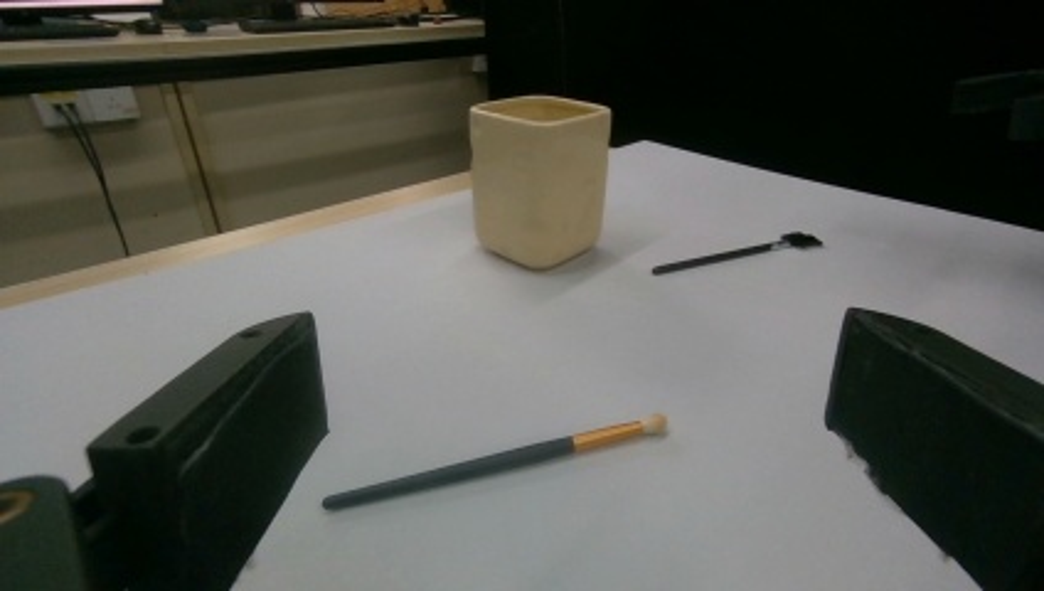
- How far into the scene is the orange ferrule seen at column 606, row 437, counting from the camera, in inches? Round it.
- 10 in.
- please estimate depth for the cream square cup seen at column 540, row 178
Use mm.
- 357 mm.
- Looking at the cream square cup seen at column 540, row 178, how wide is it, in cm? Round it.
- 10 cm.
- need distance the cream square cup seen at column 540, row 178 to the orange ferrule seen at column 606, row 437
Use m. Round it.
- 0.18 m.
